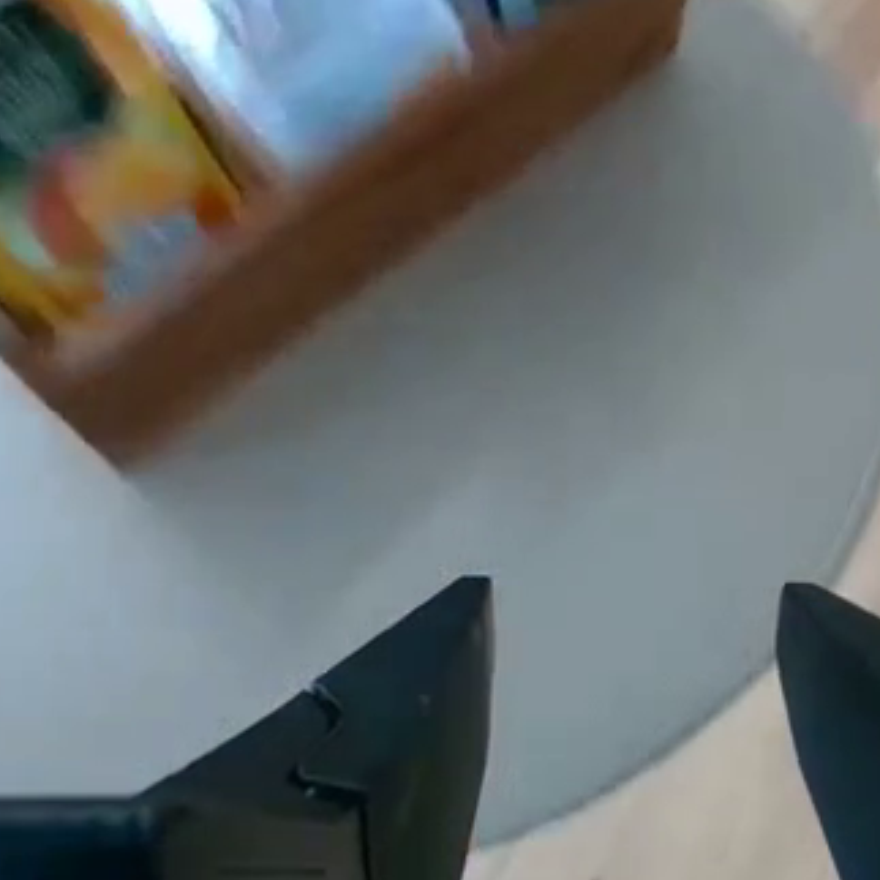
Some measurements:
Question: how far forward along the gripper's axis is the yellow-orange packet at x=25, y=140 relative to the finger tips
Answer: Roughly 0.135m.

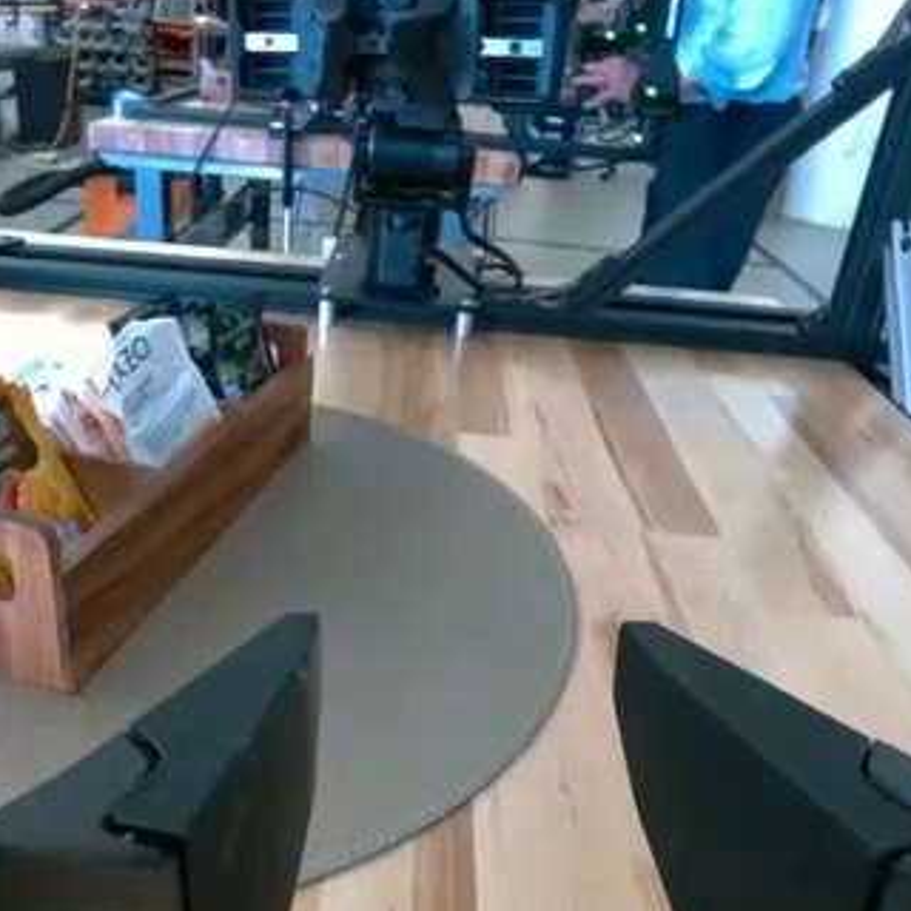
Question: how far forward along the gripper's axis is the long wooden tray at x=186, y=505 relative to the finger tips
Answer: Roughly 0.262m.

